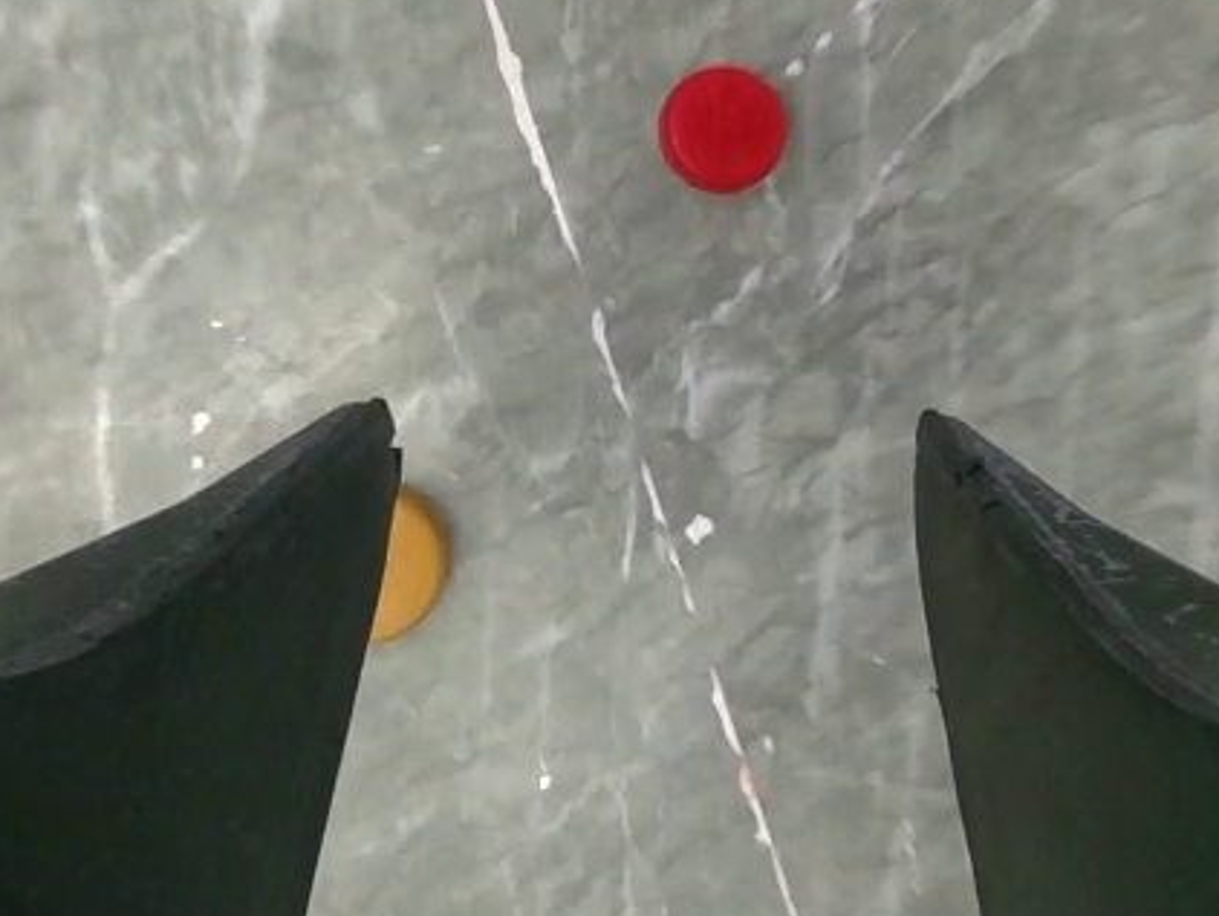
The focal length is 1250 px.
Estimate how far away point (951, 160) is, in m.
0.332
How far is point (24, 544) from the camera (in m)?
0.304
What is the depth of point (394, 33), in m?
0.312
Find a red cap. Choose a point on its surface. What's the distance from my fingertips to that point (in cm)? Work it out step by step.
Where the fingertips would meet: pixel (653, 438), depth ≈ 14.9 cm
Red cap: pixel (720, 122), depth ≈ 31.4 cm
Ahead = object depth - fingertip depth = 31.4 - 14.9 = 16.5 cm
Right of the fingertips ≈ 1.0 cm
Down from the fingertips ≈ -6.0 cm
Distance = √(ahead² + right² + down²) = √(16.5² + 1.0² + (-6.0)²) = 17.6 cm
